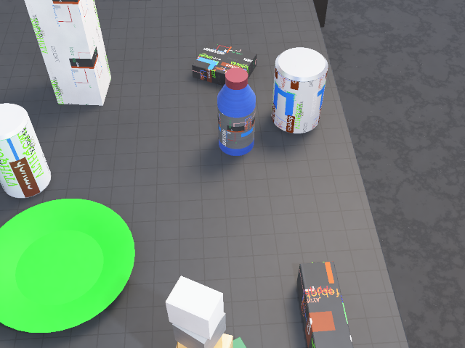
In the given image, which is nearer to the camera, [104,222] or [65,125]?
[104,222]

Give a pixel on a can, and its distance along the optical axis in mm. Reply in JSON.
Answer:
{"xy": [298, 90], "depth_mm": 772}

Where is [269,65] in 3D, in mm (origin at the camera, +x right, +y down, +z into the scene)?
(62, -184, 947)

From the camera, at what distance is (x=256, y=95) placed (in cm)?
89.9

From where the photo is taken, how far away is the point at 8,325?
2.055ft

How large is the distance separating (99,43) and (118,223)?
0.30m

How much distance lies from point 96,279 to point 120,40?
48.5 cm

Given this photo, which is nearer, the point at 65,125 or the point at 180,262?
the point at 180,262

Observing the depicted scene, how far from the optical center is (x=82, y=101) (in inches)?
34.64

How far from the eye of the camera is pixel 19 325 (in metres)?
0.63

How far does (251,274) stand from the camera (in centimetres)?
68.8

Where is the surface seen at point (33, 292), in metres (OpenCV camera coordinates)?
(-0.239, 0.142, 0.668)

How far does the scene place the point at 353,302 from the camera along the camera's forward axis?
0.66 meters

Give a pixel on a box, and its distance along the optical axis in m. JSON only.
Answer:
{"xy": [221, 61], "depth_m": 0.912}

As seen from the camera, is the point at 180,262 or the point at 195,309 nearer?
the point at 195,309

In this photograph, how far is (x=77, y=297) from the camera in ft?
2.18

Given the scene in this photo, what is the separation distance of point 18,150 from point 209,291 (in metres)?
0.36

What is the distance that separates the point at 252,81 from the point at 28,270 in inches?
17.99

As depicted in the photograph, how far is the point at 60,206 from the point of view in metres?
0.74
